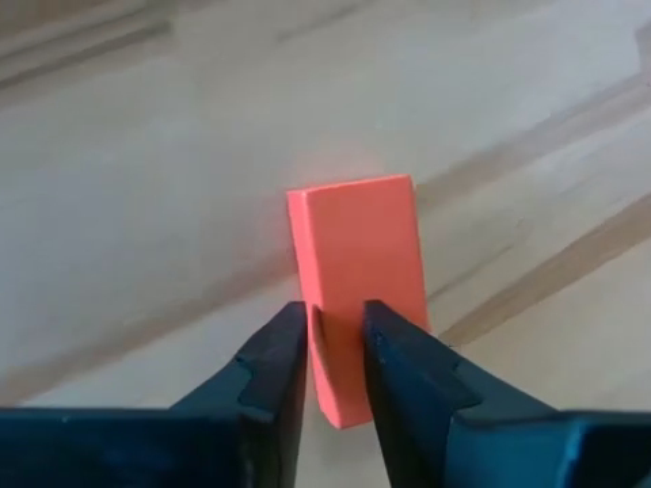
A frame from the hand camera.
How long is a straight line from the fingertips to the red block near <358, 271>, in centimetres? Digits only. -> 1.7
